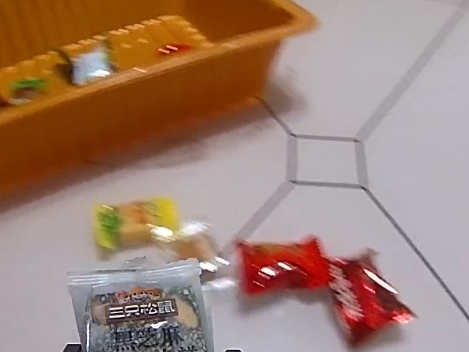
[INFO] the small red candy at [294, 263] real width: 0.9 inches
[INFO] the dark red wrapper at [367, 303] distance from lens: 9.6 inches
